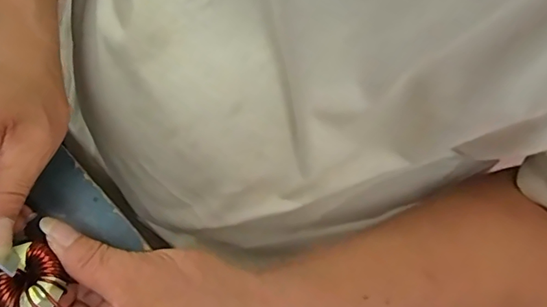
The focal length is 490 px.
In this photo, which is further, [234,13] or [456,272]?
[456,272]

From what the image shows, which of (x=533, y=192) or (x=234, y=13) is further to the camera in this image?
(x=533, y=192)

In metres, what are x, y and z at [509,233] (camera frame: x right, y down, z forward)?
(0.123, 0.043, 0.312)

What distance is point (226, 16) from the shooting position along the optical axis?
26.5 cm

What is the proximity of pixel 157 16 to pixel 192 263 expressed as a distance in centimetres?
14.1

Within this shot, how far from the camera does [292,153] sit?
0.296 meters

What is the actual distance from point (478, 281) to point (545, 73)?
0.442ft

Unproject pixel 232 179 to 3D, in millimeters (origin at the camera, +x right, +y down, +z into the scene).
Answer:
(-29, 16, 310)

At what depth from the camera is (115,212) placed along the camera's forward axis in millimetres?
321

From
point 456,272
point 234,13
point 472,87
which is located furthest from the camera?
point 456,272

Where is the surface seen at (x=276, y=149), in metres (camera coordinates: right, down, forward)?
(-0.001, -0.003, 0.297)

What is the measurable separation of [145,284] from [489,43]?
0.186m

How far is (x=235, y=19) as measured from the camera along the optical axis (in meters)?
0.264

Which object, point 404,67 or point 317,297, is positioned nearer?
point 404,67

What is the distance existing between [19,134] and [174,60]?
9.8cm

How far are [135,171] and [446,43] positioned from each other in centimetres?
22.0

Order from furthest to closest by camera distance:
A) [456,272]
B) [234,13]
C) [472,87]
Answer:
1. [456,272]
2. [234,13]
3. [472,87]

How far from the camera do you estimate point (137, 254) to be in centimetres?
25.1

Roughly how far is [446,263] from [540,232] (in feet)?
0.176

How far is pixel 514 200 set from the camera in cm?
32.6

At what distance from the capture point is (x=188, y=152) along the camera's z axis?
303 mm

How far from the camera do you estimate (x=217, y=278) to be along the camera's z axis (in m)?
0.262

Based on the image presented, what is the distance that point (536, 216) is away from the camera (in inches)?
12.60
